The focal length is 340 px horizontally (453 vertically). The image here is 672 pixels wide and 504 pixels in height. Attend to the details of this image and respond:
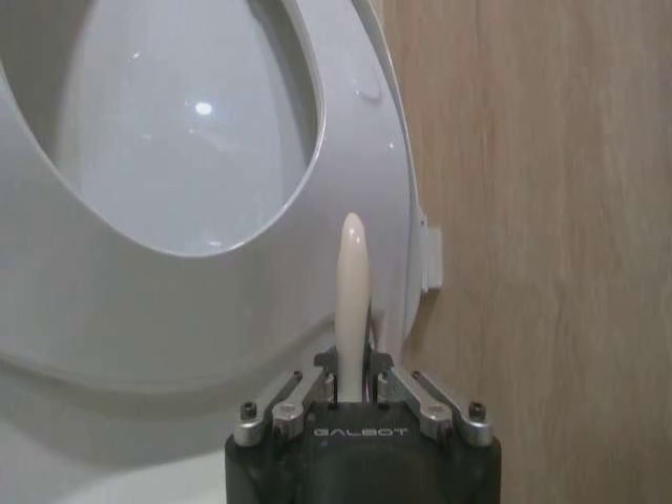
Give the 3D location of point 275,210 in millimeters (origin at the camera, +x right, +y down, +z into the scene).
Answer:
(-60, -33, 323)

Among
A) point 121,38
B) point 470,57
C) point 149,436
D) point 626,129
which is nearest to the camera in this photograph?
point 149,436

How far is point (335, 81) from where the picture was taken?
0.297m

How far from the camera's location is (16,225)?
18.2cm

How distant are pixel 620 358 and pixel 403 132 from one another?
0.328 meters

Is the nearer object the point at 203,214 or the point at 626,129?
the point at 203,214

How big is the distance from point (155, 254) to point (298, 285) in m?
0.098

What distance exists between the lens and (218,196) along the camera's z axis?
0.304 metres

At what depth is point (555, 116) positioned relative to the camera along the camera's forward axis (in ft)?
1.539

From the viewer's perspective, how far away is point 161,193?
28.2cm

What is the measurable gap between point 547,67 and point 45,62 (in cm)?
57.4

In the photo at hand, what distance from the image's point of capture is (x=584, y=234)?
426 millimetres

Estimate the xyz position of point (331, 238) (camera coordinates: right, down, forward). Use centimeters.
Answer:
(-0.6, -1.1, 27.4)

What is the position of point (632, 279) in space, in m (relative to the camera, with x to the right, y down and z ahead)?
(0.334, 0.019, 0.385)

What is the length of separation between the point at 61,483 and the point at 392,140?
299 mm

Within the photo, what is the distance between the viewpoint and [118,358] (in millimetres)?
215

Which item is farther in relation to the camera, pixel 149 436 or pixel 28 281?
pixel 149 436

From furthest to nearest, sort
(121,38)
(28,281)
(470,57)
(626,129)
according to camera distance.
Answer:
(470,57)
(626,129)
(121,38)
(28,281)

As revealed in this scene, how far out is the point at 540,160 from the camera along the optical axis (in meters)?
0.483

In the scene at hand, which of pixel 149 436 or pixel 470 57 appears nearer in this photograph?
pixel 149 436

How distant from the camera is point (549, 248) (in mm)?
460

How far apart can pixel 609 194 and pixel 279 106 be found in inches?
15.54

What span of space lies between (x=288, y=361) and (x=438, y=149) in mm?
494
